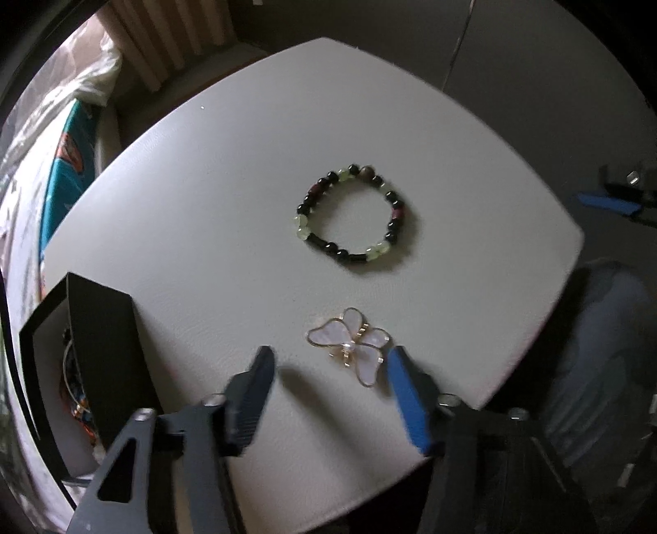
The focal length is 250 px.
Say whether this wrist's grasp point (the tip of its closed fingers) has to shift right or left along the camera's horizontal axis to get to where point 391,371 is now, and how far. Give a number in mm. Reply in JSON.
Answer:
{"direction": "right", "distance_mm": 28}

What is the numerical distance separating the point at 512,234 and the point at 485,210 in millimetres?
26

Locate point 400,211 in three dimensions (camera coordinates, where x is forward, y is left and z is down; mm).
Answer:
(139, -41, -43)

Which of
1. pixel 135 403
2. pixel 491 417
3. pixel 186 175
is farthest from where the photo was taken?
pixel 186 175

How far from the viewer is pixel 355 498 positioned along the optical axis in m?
0.102

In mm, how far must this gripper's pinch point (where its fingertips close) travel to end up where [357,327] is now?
20

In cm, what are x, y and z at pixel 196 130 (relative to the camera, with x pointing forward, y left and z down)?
(16.8, 11.7, -13.6)

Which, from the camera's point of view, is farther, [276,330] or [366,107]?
[366,107]

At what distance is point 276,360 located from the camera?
12.5cm

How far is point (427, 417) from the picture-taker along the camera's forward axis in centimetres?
6.7

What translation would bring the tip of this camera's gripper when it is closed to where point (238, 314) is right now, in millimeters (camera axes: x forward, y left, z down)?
(2, 50, -19)

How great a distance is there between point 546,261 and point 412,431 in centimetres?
15.2

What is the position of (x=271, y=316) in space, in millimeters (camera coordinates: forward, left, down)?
(131, 31, 16)

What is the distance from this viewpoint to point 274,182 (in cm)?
15.0

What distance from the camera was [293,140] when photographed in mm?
158

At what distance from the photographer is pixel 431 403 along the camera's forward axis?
7.2 centimetres

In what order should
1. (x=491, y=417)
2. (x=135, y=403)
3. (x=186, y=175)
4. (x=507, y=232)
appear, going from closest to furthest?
(x=491, y=417) → (x=135, y=403) → (x=507, y=232) → (x=186, y=175)

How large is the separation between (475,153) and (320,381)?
0.192 metres

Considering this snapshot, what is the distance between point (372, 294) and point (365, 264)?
0.056 feet

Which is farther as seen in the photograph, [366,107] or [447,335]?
[366,107]

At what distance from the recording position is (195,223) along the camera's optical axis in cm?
14.6

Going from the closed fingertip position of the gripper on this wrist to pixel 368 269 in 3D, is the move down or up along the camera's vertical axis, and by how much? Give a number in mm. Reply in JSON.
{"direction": "up", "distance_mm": 43}

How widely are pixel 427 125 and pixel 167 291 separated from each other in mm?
221

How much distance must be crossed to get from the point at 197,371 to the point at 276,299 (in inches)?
2.51

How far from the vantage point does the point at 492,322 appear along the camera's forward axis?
0.405 feet

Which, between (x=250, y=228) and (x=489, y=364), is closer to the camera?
(x=489, y=364)

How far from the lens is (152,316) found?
0.133 meters
